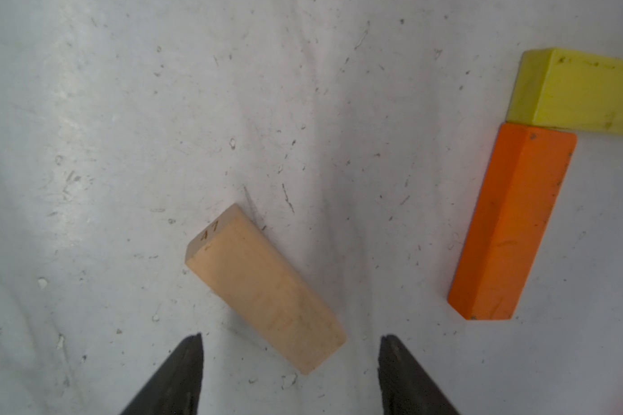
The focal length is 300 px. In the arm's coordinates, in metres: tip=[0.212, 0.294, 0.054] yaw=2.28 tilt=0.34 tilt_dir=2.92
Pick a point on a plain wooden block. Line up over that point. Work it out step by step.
Plain wooden block: at (265, 289)
Going straight down, the gripper lands at: (274, 298)
Gap right in the picture: about -0.003 m
Gap up in the picture: about 0.004 m
Picture right, in the arm's axes = (cos(yaw), sin(yaw)) = (cos(2.28), sin(2.28)) = (-0.651, 0.759)
Picture up, in the arm's axes = (-sin(yaw), cos(yaw)) = (-0.759, -0.651)
Move = gap right * picture right + gap up * picture up = -0.003 * (-0.651, 0.759) + 0.004 * (-0.759, -0.651) = (-0.001, -0.005) m
Target = tip + move = (0.212, 0.294) + (-0.001, -0.005) = (0.211, 0.289) m
Length of the move = sqrt((-0.001)^2 + (-0.005)^2) = 0.005 m
Already lined up (within 0.02 m)? 0.005 < 0.02, so yes
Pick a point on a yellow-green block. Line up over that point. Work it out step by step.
Yellow-green block: at (603, 98)
Going straight down, the gripper lands at: (274, 298)
Gap right in the picture: about 0.144 m
Gap up in the picture: about 0.073 m
Picture right, in the arm's axes = (cos(yaw), sin(yaw)) = (cos(2.28), sin(2.28)) = (-0.651, 0.759)
Picture up, in the arm's axes = (-sin(yaw), cos(yaw)) = (-0.759, -0.651)
Move = gap right * picture right + gap up * picture up = 0.144 * (-0.651, 0.759) + 0.073 * (-0.759, -0.651) = (-0.149, 0.062) m
Target = tip + move = (0.212, 0.294) + (-0.149, 0.062) = (0.063, 0.356) m
Length of the move = sqrt((-0.149)^2 + 0.062^2) = 0.161 m
Already lined up (within 0.02 m)? 0.161 >= 0.02, so no
